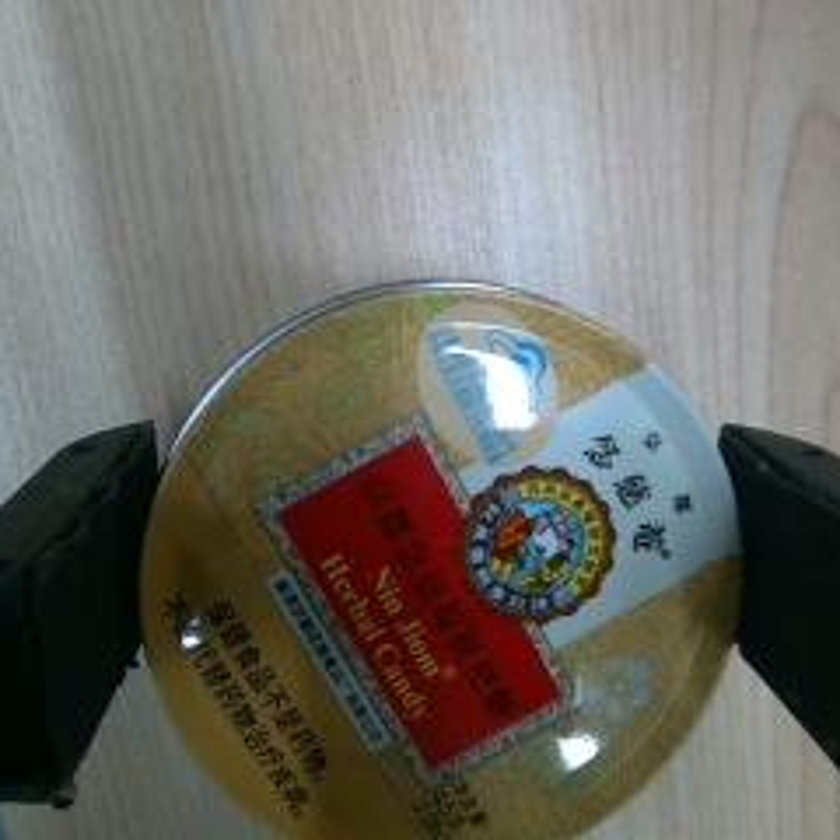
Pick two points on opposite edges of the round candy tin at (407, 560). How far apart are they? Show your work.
True size ≈ 6.0 cm
Opposite edges: (145, 560), (736, 560)
Size in pixels = 736 - 145 = 591 px
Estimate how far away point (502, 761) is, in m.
0.090
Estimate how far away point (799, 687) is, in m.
0.075
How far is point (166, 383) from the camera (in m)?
0.104
